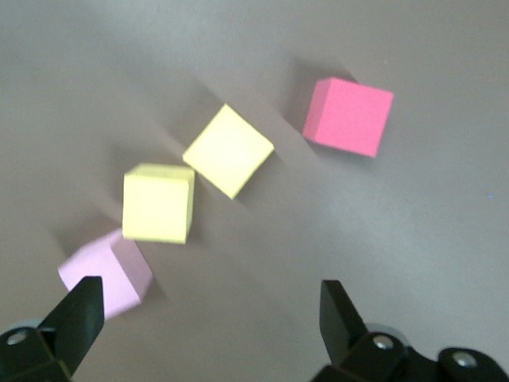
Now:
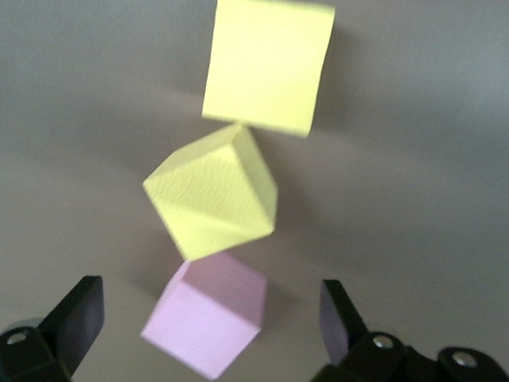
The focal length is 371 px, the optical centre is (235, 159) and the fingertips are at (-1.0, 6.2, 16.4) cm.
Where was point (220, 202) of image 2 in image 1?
[163, 211]
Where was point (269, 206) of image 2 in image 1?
[187, 226]
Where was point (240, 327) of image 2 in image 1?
[129, 291]
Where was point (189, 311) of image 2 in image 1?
[102, 267]
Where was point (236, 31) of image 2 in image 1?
[224, 128]
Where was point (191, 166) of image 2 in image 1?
[158, 180]
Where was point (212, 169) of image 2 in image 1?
[169, 189]
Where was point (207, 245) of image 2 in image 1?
[140, 231]
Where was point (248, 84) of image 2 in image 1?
[216, 156]
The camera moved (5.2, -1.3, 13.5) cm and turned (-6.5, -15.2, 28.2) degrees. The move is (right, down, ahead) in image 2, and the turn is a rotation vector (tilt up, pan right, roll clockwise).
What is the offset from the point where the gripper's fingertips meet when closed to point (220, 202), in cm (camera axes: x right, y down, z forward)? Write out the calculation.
Same point in image 1: (163, 211)
Lens distortion: small
Without the rotation = (163, 211) rotated by (6.5, 15.2, -28.2) degrees = (281, 173)
Parallax in x = 281 - 220 = 61 px
Pixels from centre = 281 - 235 = 46 px
Depth = (focal length · move right - pixels from centre · move ahead) / parallax = (371 · 5.2 - 46 · 13.5) / 61 = (1929.2 - 621) / 61 = 1308.2 / 61 = 21.4 cm
Right of the camera = (x - centre x) · depth / focal length = (220 - 235) · 21.4 / 371 = -0.9 cm
Down from the camera = (y - centre y) · depth / focal length = (202 - 159) · 21.4 / 371 = 2.5 cm
Offset = (right, down, depth) - fingertips = (-0.9, 2.5, 21.4) - (-1.0, 6.2, 16.4) = (0.1, -3.7, 5.0) cm
If I closed now, would that point be between the fingertips? no
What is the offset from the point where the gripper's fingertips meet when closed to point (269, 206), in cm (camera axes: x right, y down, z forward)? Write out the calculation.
Same point in image 1: (187, 226)
Lens distortion: small
Without the rotation = (187, 226) rotated by (6.5, 15.2, -28.2) degrees = (309, 176)
Parallax in x = 309 - 269 = 40 px
Pixels from centre = 309 - 235 = 74 px
Depth = (focal length · move right - pixels from centre · move ahead) / parallax = (371 · 5.2 - 74 · 13.5) / 40 = (1929.2 - 999) / 40 = 930.2 / 40 = 23.3 cm
Right of the camera = (x - centre x) · depth / focal length = (269 - 235) · 23.3 / 371 = 2.1 cm
Down from the camera = (y - centre y) · depth / focal length = (206 - 159) · 23.3 / 371 = 3.0 cm
Offset = (right, down, depth) - fingertips = (2.1, 3.0, 23.3) - (-1.0, 6.2, 16.4) = (3.1, -3.2, 6.9) cm
If I closed now, would that point be between the fingertips? no
